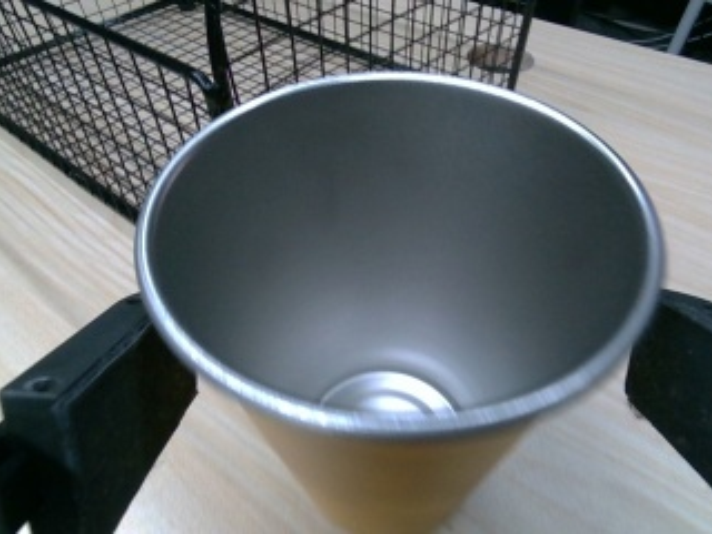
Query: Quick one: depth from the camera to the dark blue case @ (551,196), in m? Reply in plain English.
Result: This image doesn't seem to have a dark blue case in it.
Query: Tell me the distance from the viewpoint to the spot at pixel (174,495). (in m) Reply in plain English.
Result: Looks like 0.158 m.
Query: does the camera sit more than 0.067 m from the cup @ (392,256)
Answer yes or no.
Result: yes
